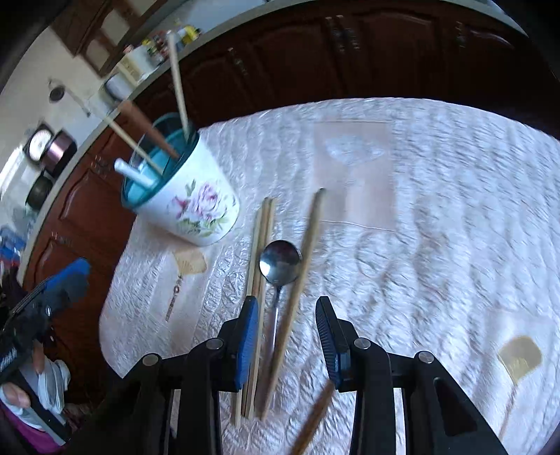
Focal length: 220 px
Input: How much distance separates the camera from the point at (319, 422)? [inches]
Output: 5.1 in
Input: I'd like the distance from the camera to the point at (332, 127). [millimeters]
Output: 230 mm
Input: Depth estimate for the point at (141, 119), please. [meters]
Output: 0.112 m
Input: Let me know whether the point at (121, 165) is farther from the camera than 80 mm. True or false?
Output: true
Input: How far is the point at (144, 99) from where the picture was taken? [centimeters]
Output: 82.0 cm
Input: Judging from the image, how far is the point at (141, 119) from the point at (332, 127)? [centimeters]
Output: 21.0 cm
